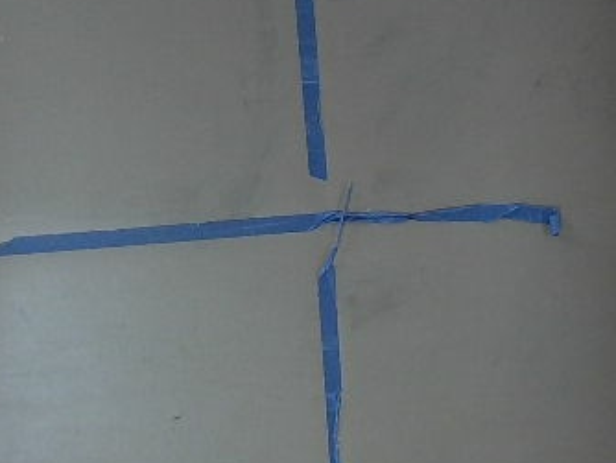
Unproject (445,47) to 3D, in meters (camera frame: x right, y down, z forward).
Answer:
(0.075, -0.100, 0.472)

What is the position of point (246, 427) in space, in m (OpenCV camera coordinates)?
(-0.036, 0.115, 0.498)

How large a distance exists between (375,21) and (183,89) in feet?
0.361

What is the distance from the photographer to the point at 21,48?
1.532 feet

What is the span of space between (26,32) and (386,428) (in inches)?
11.79

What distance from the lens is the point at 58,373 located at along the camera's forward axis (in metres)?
0.491

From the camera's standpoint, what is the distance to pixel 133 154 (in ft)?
1.561

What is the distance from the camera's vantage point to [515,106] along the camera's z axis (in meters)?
0.477

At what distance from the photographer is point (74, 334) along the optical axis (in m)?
0.489

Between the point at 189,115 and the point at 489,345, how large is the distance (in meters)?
0.216

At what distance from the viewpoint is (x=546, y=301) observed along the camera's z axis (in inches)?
19.40

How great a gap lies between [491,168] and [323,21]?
12.3cm

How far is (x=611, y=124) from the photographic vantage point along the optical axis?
480mm

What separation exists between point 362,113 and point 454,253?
3.73 inches

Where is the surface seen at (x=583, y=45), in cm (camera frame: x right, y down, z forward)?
(15.0, -10.1, 47.4)

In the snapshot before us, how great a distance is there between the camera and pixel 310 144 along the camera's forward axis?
47.8cm

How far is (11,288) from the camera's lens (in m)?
0.484

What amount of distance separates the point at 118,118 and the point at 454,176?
0.188 m
